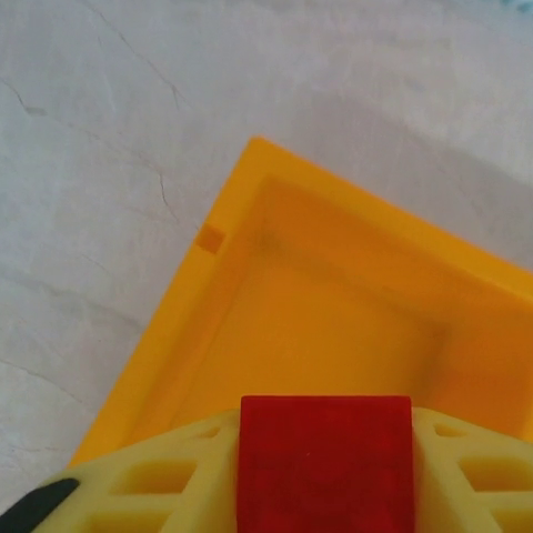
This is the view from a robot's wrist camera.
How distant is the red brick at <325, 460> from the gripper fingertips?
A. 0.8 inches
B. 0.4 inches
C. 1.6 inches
A.
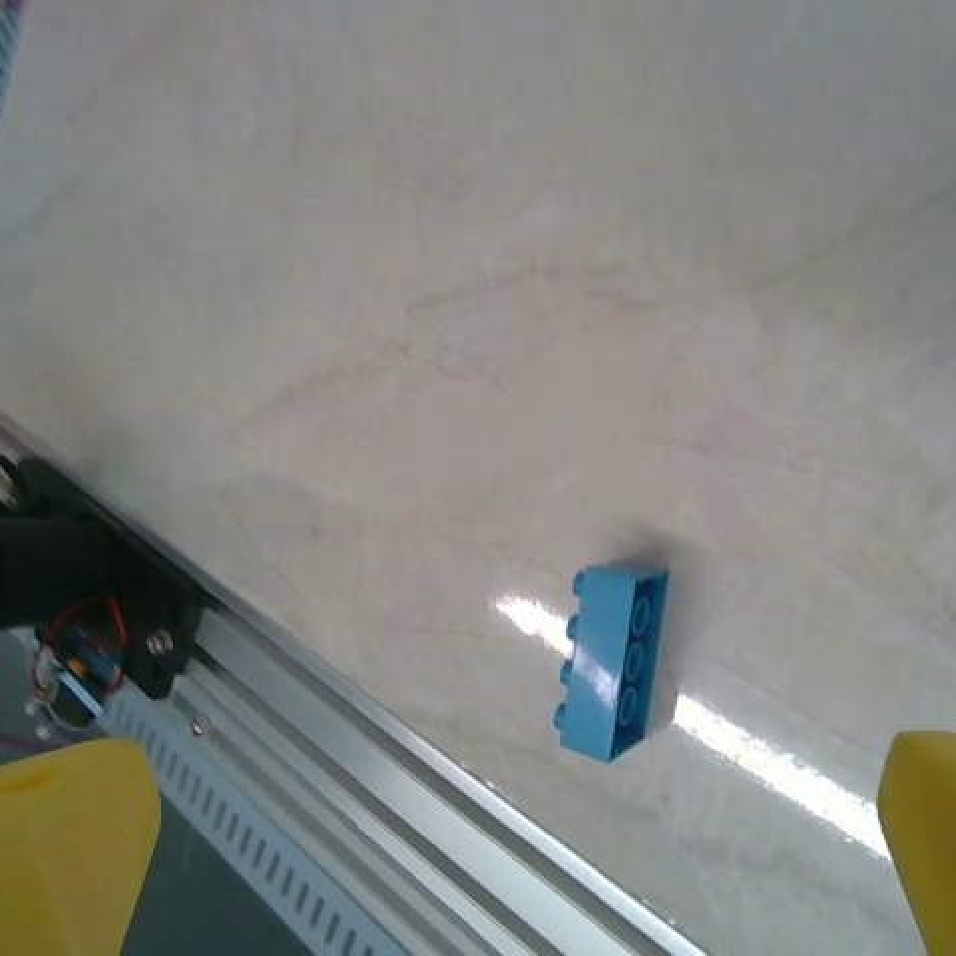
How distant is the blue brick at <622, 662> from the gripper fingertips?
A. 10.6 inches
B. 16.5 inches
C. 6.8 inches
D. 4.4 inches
C.
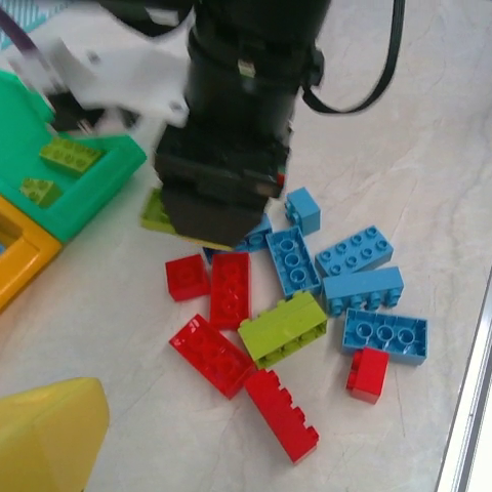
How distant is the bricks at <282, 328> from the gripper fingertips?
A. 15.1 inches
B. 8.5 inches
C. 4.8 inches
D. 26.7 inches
B.
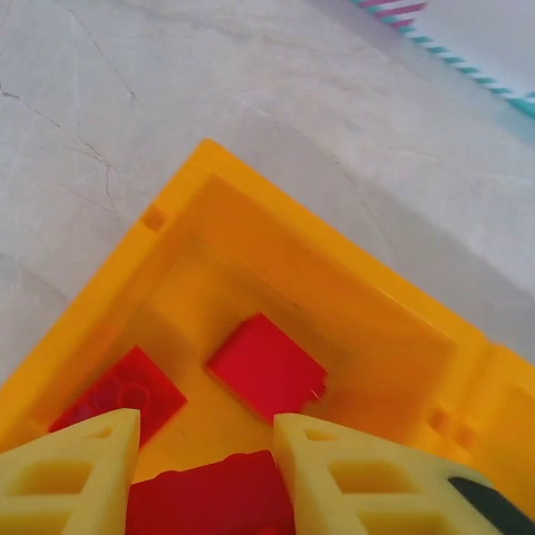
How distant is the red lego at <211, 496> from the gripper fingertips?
0.5 inches
